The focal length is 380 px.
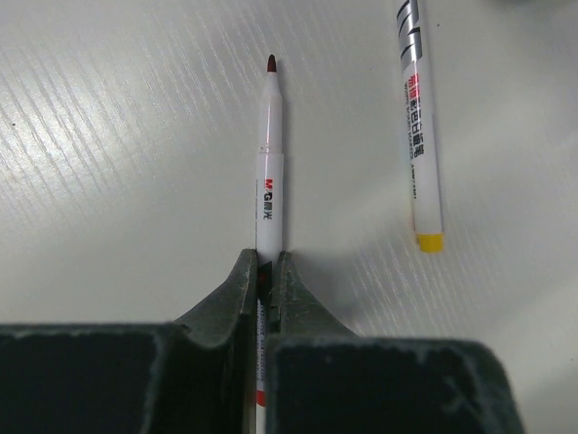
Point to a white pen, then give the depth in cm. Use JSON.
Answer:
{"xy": [267, 174], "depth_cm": 14.0}

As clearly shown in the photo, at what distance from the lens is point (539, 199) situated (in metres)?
0.155

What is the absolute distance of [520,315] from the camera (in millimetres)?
161

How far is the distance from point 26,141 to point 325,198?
112 millimetres

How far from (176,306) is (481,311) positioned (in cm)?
12.5

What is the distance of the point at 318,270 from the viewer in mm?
151

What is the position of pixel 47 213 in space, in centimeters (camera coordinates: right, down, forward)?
(-9.0, -0.1, 14.1)

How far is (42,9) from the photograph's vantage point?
13.3 centimetres

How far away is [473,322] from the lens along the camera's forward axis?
0.159 meters

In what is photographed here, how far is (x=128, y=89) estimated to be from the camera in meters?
0.138

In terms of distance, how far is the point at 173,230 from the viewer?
0.145 meters

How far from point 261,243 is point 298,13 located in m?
0.086

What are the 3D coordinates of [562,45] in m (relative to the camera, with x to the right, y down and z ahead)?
(0.108, -0.068, 0.149)

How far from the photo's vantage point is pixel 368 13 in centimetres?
14.1

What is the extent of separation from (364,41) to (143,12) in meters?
0.081
